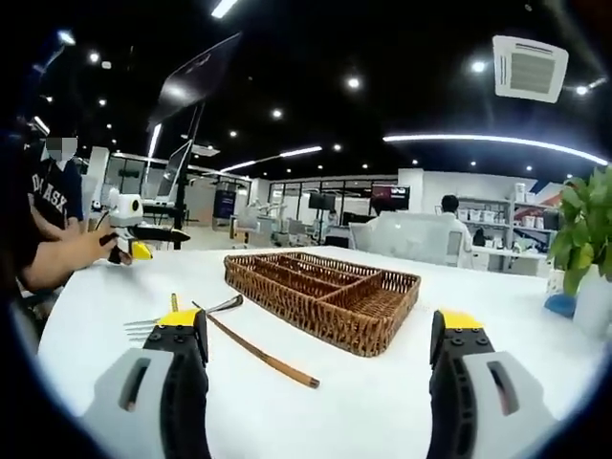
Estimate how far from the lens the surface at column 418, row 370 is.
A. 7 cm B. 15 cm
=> B. 15 cm
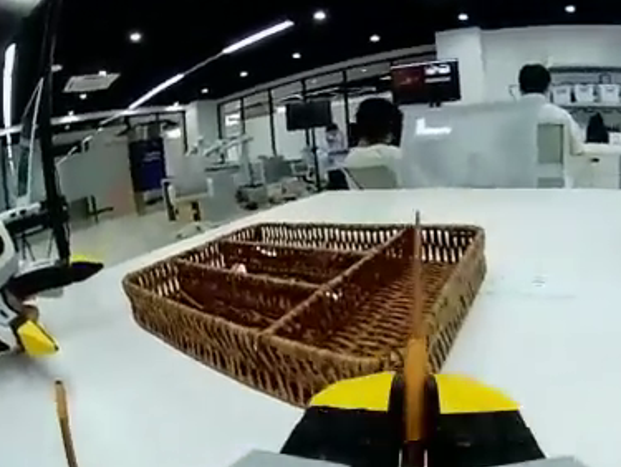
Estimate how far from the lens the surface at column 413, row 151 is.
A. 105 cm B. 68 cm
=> A. 105 cm
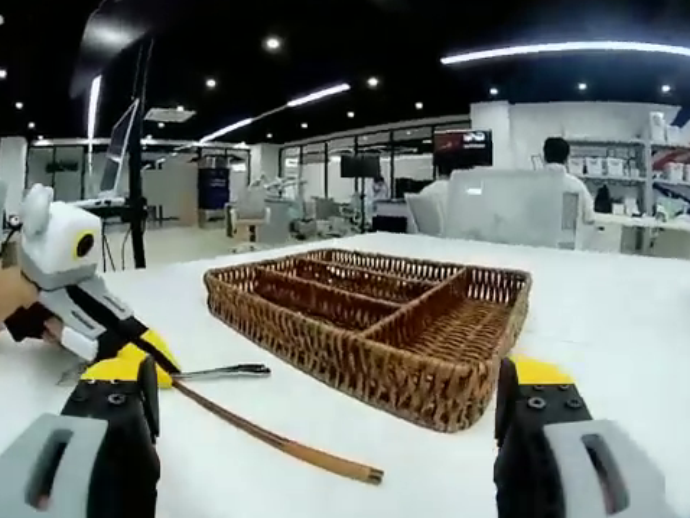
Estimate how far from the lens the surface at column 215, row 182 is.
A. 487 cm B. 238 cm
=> A. 487 cm
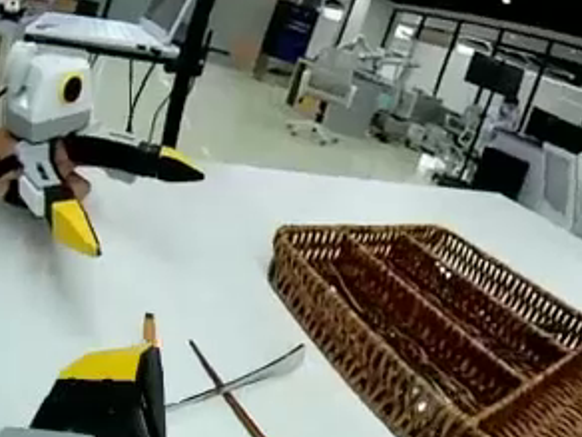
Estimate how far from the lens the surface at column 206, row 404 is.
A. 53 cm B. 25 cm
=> B. 25 cm
